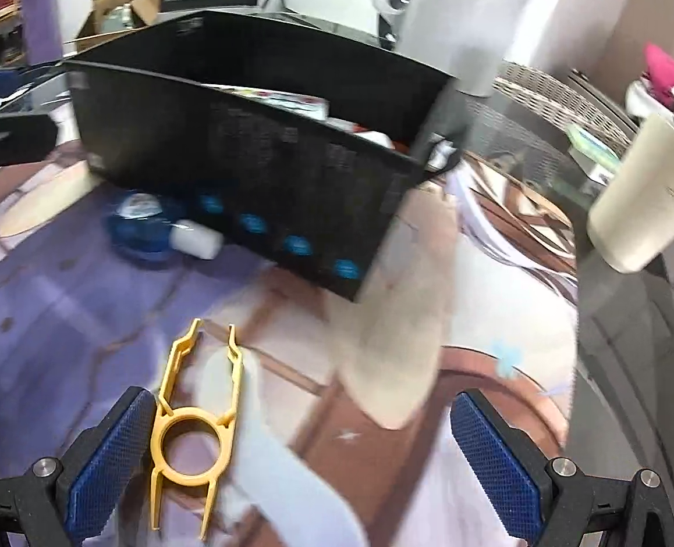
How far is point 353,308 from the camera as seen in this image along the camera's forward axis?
0.15 meters

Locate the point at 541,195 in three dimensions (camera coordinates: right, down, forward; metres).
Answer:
(0.180, -0.070, 0.271)

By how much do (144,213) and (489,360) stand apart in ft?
0.55

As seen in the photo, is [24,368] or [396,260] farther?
[396,260]

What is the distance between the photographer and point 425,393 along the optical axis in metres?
0.14

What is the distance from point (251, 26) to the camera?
0.622 ft

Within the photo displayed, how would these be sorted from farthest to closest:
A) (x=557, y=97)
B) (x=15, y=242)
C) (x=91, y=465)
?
(x=557, y=97) > (x=15, y=242) > (x=91, y=465)

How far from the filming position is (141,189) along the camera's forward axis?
15.9 cm

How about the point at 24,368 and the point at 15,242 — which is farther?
the point at 15,242

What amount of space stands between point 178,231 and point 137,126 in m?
0.05

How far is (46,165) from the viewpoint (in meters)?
0.17

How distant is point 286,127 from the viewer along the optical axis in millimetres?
107

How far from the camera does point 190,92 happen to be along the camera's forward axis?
0.11m

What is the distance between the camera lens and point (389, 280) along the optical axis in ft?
0.55

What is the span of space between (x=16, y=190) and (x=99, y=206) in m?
0.07

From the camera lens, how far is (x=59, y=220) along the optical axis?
145 millimetres

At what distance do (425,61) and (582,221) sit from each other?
26.6 cm

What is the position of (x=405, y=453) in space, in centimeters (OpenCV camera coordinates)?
(2.7, 6.6, 11.9)

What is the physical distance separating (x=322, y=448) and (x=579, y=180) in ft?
1.31

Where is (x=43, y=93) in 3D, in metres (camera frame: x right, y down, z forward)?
(-0.281, -0.186, 0.227)

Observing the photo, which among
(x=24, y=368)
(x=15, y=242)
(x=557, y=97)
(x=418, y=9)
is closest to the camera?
(x=24, y=368)

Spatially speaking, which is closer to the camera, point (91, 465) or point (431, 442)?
point (91, 465)

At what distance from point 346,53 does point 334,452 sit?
208mm
